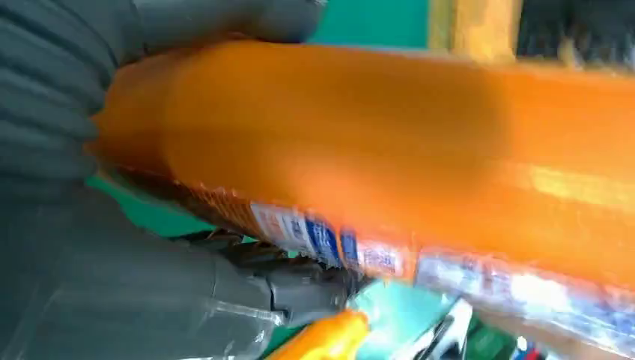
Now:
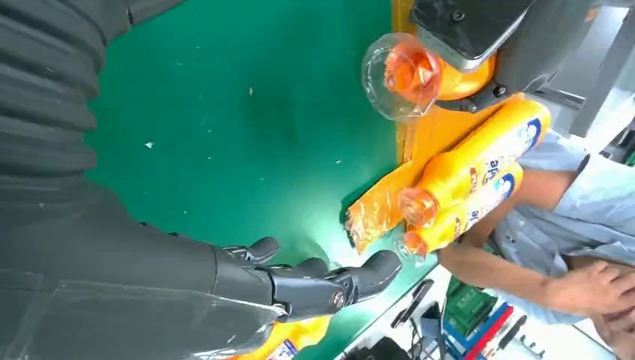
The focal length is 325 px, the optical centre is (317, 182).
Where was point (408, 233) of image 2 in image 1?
hidden
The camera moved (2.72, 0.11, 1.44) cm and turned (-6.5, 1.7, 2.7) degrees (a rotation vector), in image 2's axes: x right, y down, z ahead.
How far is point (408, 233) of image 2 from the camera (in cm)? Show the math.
Match in image 1: hidden, so can't triangulate
Depth: about 56.5 cm
